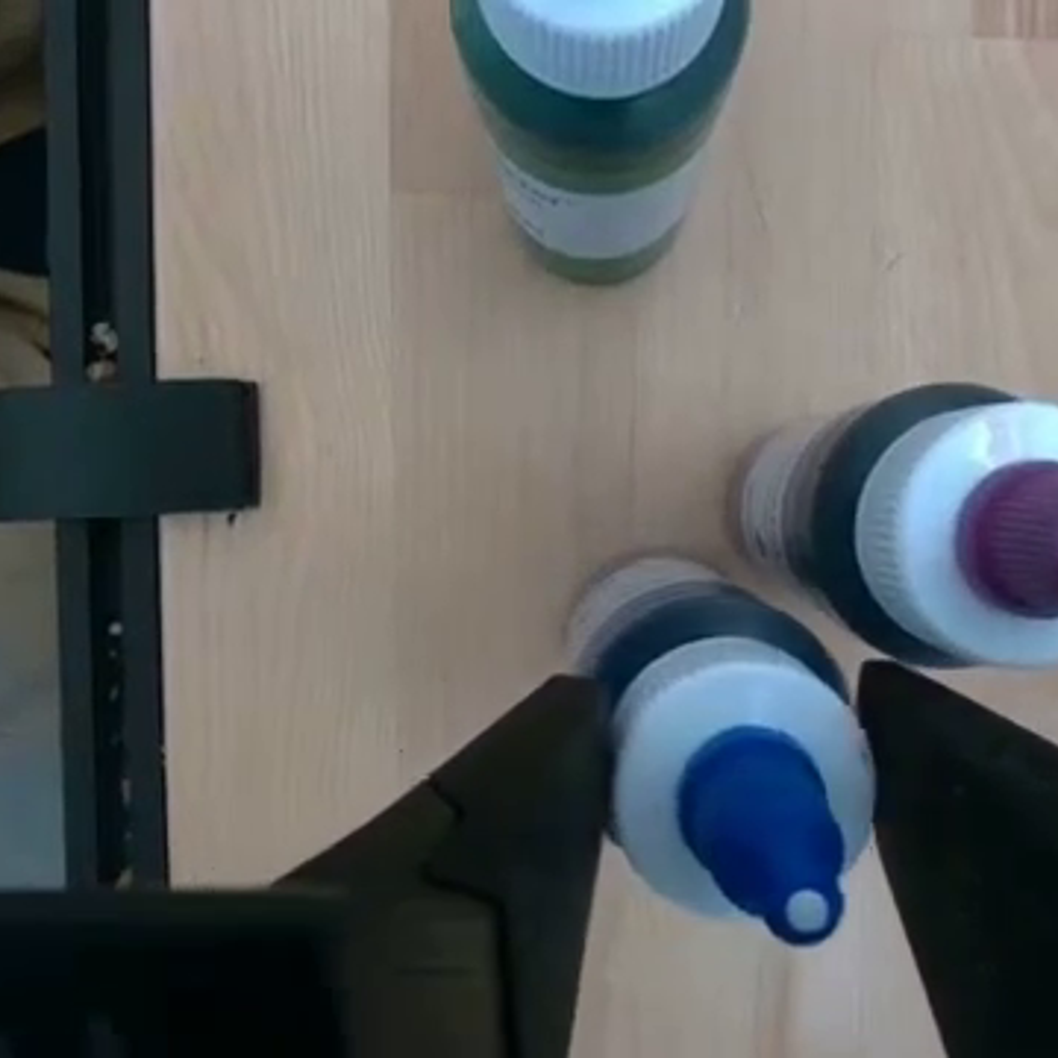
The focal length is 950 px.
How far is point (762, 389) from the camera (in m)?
0.18
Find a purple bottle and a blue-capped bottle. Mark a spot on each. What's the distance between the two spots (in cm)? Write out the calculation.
Purple bottle: pixel (953, 512), depth: about 9.2 cm
Blue-capped bottle: pixel (745, 765), depth: about 8.6 cm
Gap in the image plane: about 3.1 cm
Depth gap = 9.2 - 8.6 = 0.6 cm
Straight-line distance = sqrt(gap in the image plane^2 + depth gap^2) = sqrt(3.1^2 + 0.6^2) = 3.2 cm
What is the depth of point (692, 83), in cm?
9.9
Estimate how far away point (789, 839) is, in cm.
7.8
